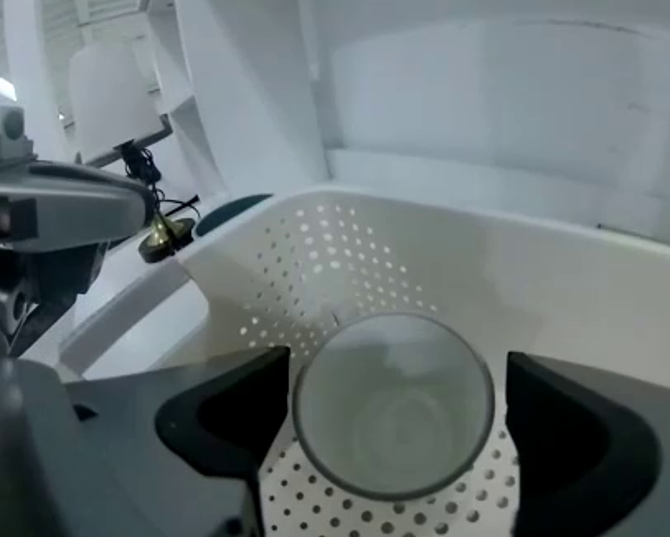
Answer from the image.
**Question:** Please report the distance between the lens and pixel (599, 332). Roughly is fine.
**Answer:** 0.08 m

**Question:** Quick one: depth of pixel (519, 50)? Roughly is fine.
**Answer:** 0.18 m

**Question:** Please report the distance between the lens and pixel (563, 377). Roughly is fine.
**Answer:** 0.05 m

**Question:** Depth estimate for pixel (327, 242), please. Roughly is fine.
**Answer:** 0.17 m

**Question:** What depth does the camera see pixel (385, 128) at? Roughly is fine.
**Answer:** 0.40 m

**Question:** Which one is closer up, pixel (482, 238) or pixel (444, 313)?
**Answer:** pixel (482, 238)

